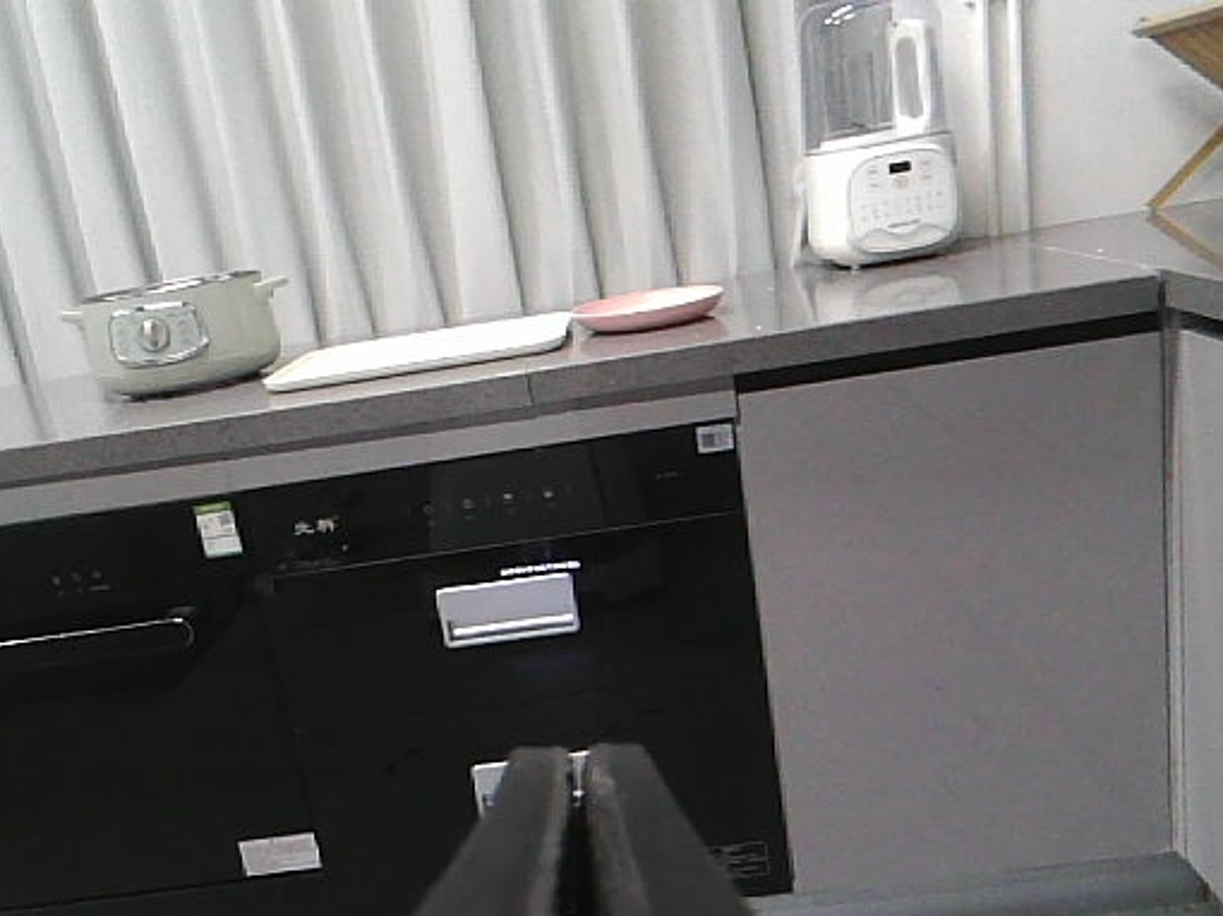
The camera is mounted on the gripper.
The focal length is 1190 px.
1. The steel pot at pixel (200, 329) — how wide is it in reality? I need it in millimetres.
133 millimetres
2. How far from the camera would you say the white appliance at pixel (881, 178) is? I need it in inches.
65.3 inches
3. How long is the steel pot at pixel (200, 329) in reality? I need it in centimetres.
23.7 centimetres
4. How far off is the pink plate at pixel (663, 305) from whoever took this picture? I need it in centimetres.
145.2 centimetres
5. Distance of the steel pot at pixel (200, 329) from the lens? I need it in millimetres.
1534 millimetres
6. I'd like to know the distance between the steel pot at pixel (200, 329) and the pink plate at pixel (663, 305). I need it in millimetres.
596 millimetres
